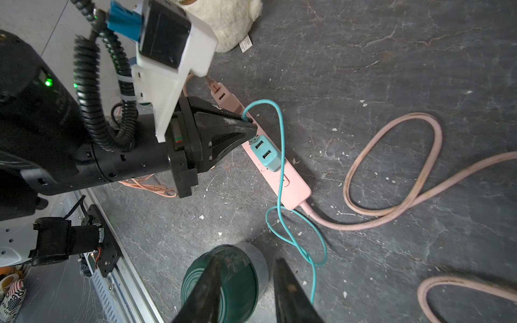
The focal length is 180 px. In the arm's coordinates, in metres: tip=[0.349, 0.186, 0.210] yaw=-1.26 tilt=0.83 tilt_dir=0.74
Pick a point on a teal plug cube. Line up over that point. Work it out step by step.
Teal plug cube: pixel (264, 149)
Where the gripper would land: (305, 234)
Offset right in the picture ≈ -0.035 m
Offset up in the picture ≈ 0.104 m
Picture right, in the arm's axes = (cos(yaw), sin(yaw)) = (cos(-1.26), sin(-1.26)) = (0.306, -0.952)
Picture up, in the arm's axes = (-sin(yaw), cos(yaw)) = (0.952, 0.306)
Move = offset right · picture right + offset up · picture up = -0.035 · (0.306, -0.952) + 0.104 · (0.952, 0.306) = (0.088, 0.065) m
Target = tip + move = (0.349, 0.186) + (0.088, 0.065) = (0.437, 0.251) m
Distance to move = √(0.088² + 0.065²) = 0.109 m
Lined up to begin with (within 0.02 m)? 0.109 ≥ 0.02, so no
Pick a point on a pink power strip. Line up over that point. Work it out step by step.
Pink power strip: pixel (297, 192)
Where the gripper would land: (305, 234)
Offset right in the picture ≈ -0.003 m
Offset up in the picture ≈ 0.055 m
Picture right, in the arm's axes = (cos(yaw), sin(yaw)) = (cos(-1.26), sin(-1.26)) = (0.306, -0.952)
Picture up, in the arm's axes = (-sin(yaw), cos(yaw)) = (0.952, 0.306)
Move = offset right · picture right + offset up · picture up = -0.003 · (0.306, -0.952) + 0.055 · (0.952, 0.306) = (0.051, 0.020) m
Target = tip + move = (0.349, 0.186) + (0.051, 0.020) = (0.400, 0.206) m
Distance to move = √(0.051² + 0.020²) = 0.055 m
Lined up to begin with (within 0.02 m)? 0.055 ≥ 0.02, so no
